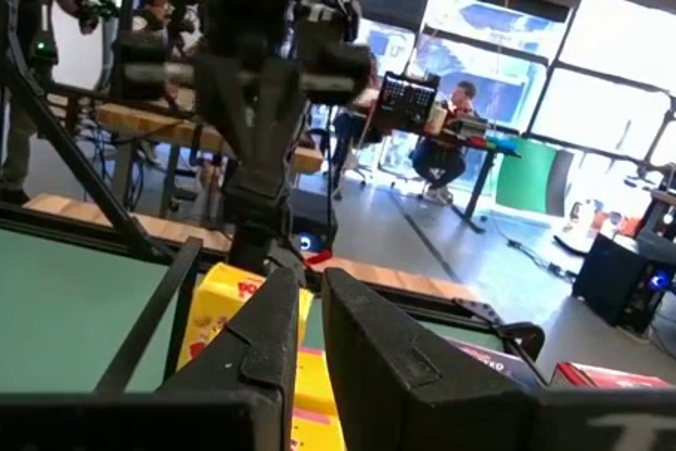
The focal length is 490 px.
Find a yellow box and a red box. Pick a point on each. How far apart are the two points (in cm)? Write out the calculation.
Yellow box: pixel (231, 283), depth ≈ 31.4 cm
Red box: pixel (575, 375), depth ≈ 30.5 cm
Offset in the image plane ≈ 22.6 cm
Depth offset = 31.4 - 30.5 = 0.9 cm
Total distance = sqrt(offset in the image plane^2 + depth offset^2) = sqrt(22.6^2 + 0.9^2) = 22.6 cm
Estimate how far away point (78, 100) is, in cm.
158.0
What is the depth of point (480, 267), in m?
3.249
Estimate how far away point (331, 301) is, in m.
0.091
